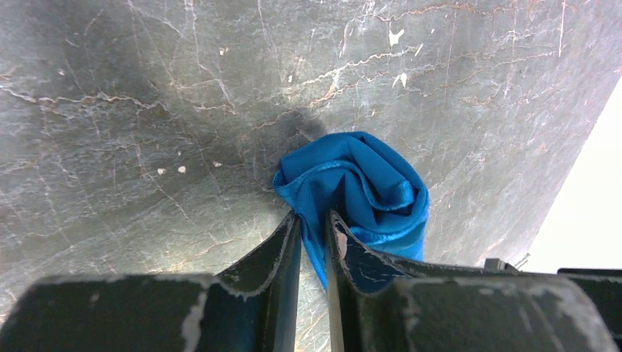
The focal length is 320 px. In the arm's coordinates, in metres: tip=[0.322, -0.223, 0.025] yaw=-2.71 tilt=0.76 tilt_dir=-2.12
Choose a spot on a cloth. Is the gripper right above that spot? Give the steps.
Cloth: at (344, 174)
Spot straight below the gripper: (292, 202)
Error right in the image: about 0.011 m
Error up in the image: about 0.022 m
Image right, in the arm's axes = (cos(yaw), sin(yaw)) = (cos(-2.71), sin(-2.71)) = (-0.908, -0.418)
Image up, in the arm's axes = (-sin(yaw), cos(yaw)) = (0.418, -0.908)
Move = error right * image right + error up * image up = 0.011 * (-0.908, -0.418) + 0.022 * (0.418, -0.908) = (-0.001, -0.025) m
New position = tip + move = (0.322, -0.223) + (-0.001, -0.025) = (0.321, -0.248) m
Length of the move = sqrt((-0.001)^2 + (-0.025)^2) = 0.025 m
Lined up (within 0.02 m)? 0.025 >= 0.02, so no
